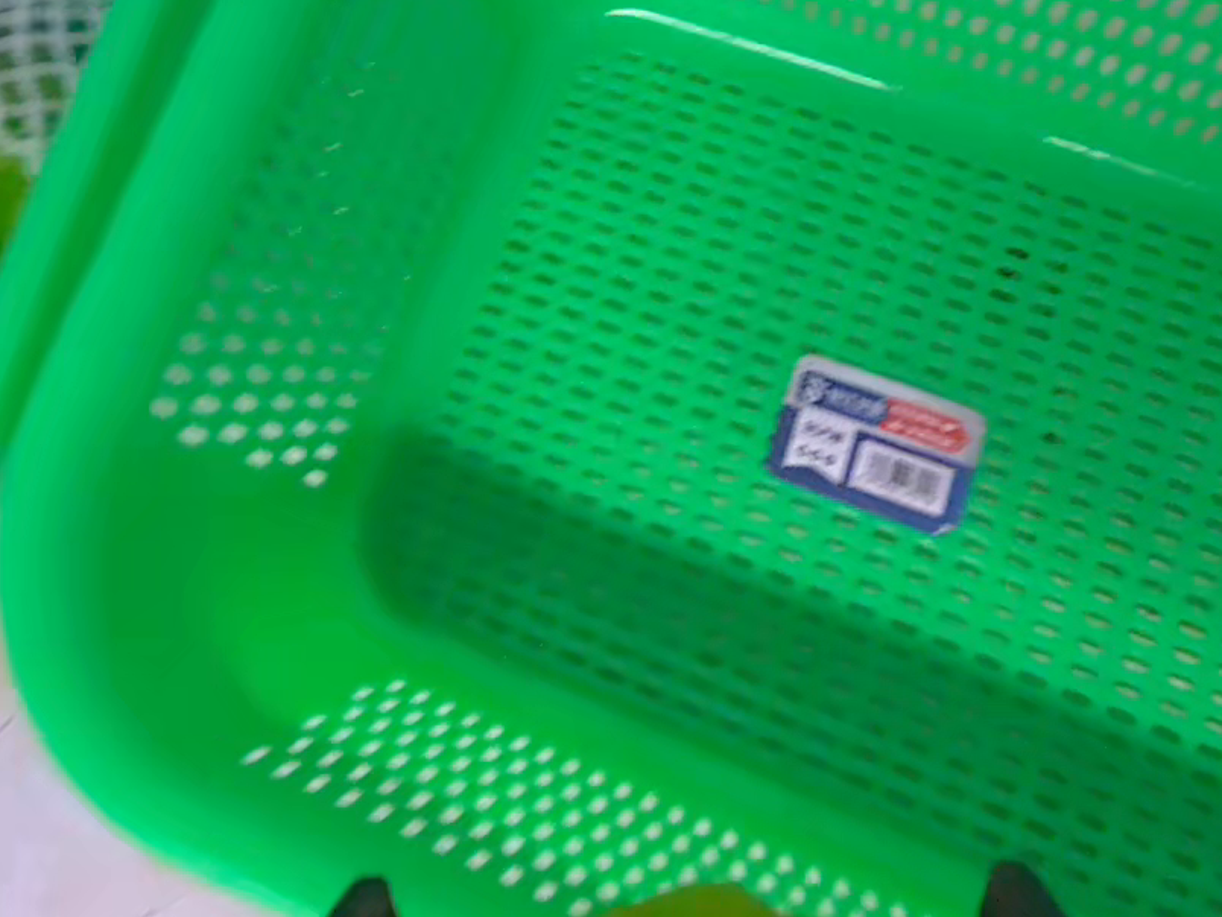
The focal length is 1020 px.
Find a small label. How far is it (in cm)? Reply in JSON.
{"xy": [876, 444], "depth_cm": 28.7}
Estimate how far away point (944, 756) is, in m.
0.270
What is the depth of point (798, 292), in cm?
30.0
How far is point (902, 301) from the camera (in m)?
0.296
